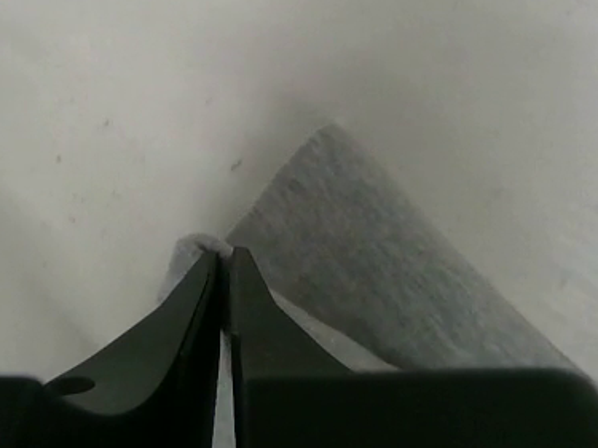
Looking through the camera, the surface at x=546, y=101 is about 0.162 meters away.
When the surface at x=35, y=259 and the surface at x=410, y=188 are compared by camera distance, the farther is the surface at x=35, y=259.
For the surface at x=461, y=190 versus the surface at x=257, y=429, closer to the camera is the surface at x=257, y=429.
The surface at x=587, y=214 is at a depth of 0.164 meters.
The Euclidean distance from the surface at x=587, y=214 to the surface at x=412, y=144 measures 0.048 meters.
